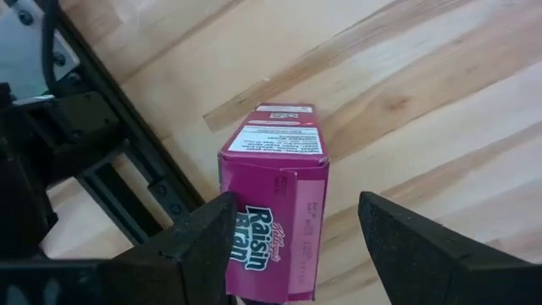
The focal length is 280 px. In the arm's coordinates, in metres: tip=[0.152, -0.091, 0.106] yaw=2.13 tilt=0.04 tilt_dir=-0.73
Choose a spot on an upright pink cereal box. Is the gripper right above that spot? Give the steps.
Upright pink cereal box: pixel (275, 199)
Where the gripper would land: (298, 202)
Offset right in the image: about -0.009 m
Offset up in the image: about 0.004 m
Image right, in the arm's axes = (cos(yaw), sin(yaw)) = (cos(2.13), sin(2.13)) = (-0.531, 0.848)
Image up, in the arm's axes = (-sin(yaw), cos(yaw)) = (-0.848, -0.531)
Move = offset right * image right + offset up * image up = -0.009 * (-0.531, 0.848) + 0.004 * (-0.848, -0.531) = (0.001, -0.010) m
New position = tip + move = (0.152, -0.091) + (0.001, -0.010) = (0.153, -0.101) m
Distance to move = sqrt(0.001^2 + (-0.010)^2) = 0.010 m
Lined up (within 0.02 m)? 0.010 < 0.02, so yes
